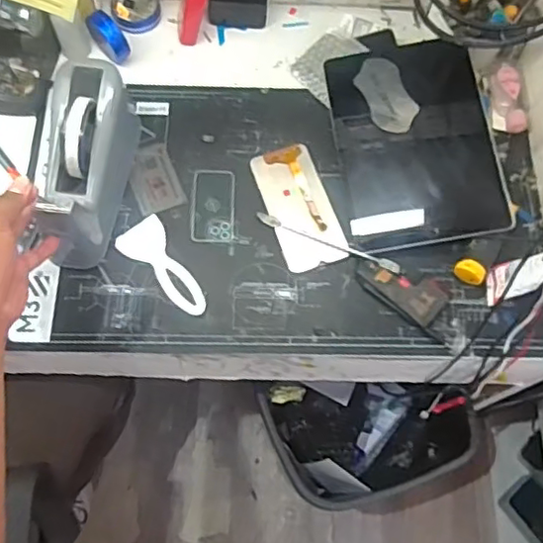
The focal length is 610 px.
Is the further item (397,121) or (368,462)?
(368,462)

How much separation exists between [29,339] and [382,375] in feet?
1.290

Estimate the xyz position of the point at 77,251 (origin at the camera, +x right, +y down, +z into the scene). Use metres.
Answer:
(-0.207, -0.021, 0.653)

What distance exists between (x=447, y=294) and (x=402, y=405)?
1.291ft

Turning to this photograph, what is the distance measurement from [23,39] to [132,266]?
293 millimetres

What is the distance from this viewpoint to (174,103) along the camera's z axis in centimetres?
74.0

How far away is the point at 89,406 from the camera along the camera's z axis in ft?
2.693

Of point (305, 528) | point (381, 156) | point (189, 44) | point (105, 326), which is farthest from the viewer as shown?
point (305, 528)

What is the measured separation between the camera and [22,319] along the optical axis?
24.67 inches

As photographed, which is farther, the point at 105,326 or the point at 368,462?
the point at 368,462

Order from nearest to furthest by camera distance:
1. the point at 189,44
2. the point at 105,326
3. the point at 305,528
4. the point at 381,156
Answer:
1. the point at 105,326
2. the point at 381,156
3. the point at 189,44
4. the point at 305,528

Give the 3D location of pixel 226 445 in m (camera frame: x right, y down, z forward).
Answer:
(-0.096, 0.373, 1.323)

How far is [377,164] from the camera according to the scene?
2.282ft

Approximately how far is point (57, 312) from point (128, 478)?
76.3 cm

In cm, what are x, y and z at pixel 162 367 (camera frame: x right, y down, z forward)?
(-13.0, 11.4, 73.2)

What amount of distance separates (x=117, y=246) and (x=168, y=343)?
0.123m

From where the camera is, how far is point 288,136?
73.2cm

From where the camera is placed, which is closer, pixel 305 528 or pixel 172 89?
pixel 172 89

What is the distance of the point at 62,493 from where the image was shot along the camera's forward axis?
818 millimetres

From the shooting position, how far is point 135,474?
1294 millimetres

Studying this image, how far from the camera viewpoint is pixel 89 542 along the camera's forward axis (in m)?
1.245

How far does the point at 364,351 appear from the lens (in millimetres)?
646

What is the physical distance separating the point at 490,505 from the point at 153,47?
3.653 ft
